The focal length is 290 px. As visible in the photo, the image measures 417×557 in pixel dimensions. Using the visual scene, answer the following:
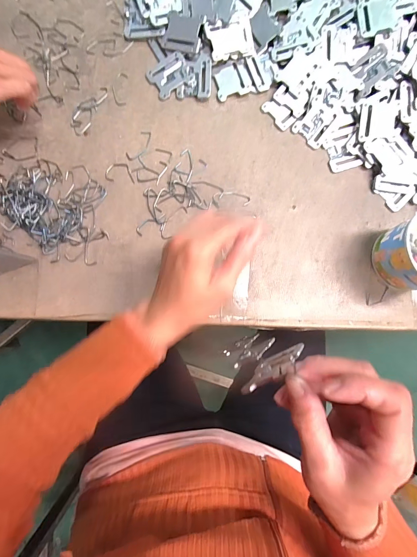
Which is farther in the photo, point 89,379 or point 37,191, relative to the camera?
point 37,191

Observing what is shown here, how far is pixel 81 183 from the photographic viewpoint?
0.357 metres

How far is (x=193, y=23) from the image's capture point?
1.204ft

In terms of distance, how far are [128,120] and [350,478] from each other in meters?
0.416

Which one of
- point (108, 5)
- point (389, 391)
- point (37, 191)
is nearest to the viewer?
point (389, 391)

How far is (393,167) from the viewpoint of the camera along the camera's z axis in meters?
0.371

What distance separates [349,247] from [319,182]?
9.1 cm

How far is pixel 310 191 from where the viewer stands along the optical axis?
37.4 cm

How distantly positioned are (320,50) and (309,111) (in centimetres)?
7.7

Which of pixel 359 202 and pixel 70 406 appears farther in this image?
pixel 359 202

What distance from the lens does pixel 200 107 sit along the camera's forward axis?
377 mm

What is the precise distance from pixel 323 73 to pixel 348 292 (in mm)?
279

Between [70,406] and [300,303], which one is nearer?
[70,406]

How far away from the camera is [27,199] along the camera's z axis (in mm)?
347

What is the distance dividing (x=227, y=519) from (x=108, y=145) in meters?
0.428

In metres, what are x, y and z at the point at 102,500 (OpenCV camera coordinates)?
(-0.117, 0.243, 0.321)

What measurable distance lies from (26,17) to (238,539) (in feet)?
2.029

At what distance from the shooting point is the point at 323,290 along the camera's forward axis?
1.185ft

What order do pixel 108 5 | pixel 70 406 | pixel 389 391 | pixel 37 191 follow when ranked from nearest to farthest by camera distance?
pixel 389 391 < pixel 70 406 < pixel 37 191 < pixel 108 5

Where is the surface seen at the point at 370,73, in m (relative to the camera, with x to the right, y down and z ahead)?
(0.205, -0.260, 0.372)

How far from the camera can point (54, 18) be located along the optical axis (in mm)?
383

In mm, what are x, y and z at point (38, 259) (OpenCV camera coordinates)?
(-198, -22, 341)

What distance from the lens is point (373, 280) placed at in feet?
1.201
